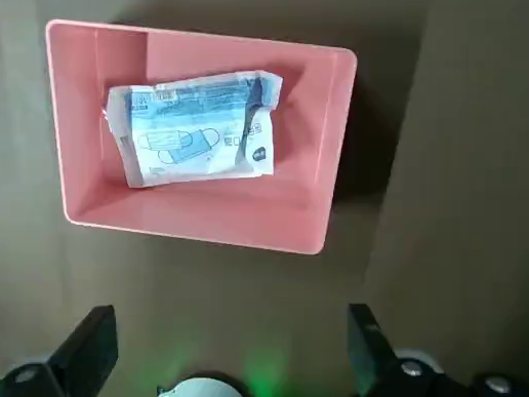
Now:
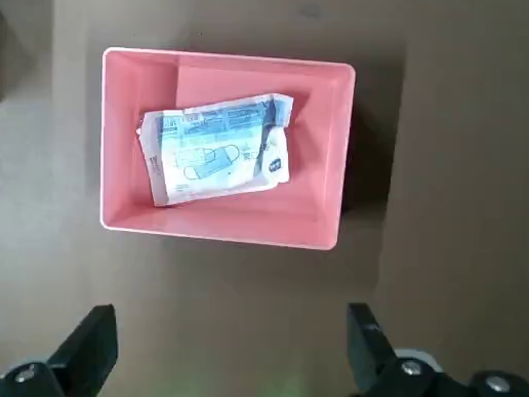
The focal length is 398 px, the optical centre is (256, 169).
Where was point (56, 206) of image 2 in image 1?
[24, 183]
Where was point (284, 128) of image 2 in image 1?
[271, 111]
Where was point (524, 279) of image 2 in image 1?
[523, 274]
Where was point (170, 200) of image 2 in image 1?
[146, 182]
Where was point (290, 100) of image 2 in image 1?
[279, 79]
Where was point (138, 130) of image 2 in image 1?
[104, 108]
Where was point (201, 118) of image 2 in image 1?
[175, 97]
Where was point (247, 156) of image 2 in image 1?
[229, 141]
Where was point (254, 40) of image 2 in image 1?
[238, 0]
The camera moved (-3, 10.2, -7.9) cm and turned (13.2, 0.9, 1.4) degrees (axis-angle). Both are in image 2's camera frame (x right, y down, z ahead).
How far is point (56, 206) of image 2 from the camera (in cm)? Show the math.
Same point in image 1: (24, 183)
Lens distortion: small
With the camera's turn undone = (24, 183) rotated by (-13.2, -0.9, -1.4) degrees = (8, 284)
Shift in y = 284 - 206 = 78 px
Pixels from centre = 284 - 169 = 115 px
Depth = (focal length * move down - pixels from centre * move ahead) / shift = (398 * 10.2 - 115 * (-7.9)) / 78 = (4059.6 - (-908.5)) / 78 = 4968.1 / 78 = 63.7 cm
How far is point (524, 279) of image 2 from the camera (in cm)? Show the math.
Same point in image 1: (523, 274)
Lens distortion: small
With the camera's turn undone = (523, 274) rotated by (-13.2, -0.9, -1.4) degrees = (542, 371)
Shift in y = 371 - 279 = 92 px
Pixels from centre = 371 - 169 = 202 px
Depth = (focal length * move down - pixels from centre * move ahead) / shift = (398 * 10.2 - 202 * (-7.9)) / 92 = (4059.6 - (-1595.8)) / 92 = 5655.4 / 92 = 61.5 cm
